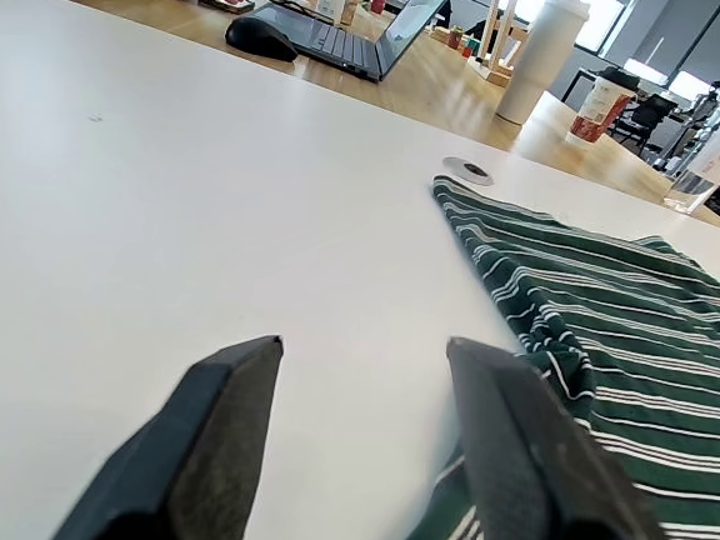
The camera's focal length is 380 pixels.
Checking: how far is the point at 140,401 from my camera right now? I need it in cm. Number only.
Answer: 12.3
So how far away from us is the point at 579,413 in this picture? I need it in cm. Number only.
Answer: 17.4
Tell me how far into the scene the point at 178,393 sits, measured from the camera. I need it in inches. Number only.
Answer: 2.5
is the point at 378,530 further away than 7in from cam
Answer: No.
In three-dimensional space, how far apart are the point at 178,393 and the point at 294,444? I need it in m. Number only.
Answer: 0.076
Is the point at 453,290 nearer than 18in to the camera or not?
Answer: Yes.
